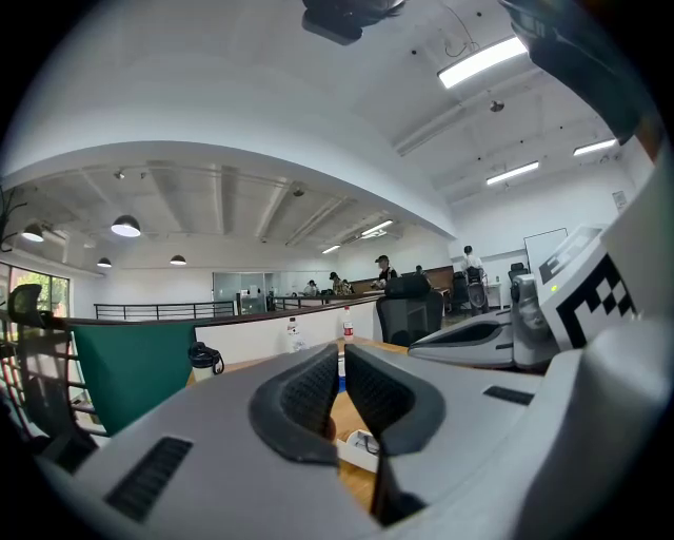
Of pixel (445, 188) and pixel (288, 234), the one nearer the lens is pixel (445, 188).
Pixel (306, 203) is at a depth of 368 centimeters.
Comparing pixel (423, 225) with pixel (332, 204), the nearer to the camera is pixel (423, 225).
